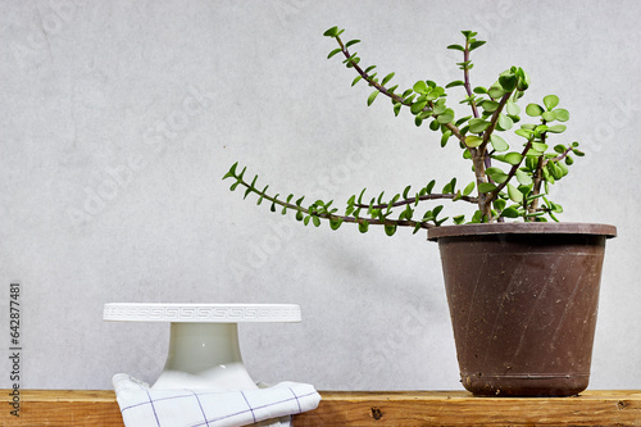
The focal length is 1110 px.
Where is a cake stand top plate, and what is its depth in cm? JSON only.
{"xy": [200, 313], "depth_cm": 128.8}
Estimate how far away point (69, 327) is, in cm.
156.0
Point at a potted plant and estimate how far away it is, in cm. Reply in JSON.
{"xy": [489, 250], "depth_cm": 130.0}
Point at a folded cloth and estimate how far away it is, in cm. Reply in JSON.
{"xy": [212, 404], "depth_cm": 125.0}
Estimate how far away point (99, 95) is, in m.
1.597
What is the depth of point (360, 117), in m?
1.613
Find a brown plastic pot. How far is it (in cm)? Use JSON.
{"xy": [523, 304], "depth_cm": 128.9}
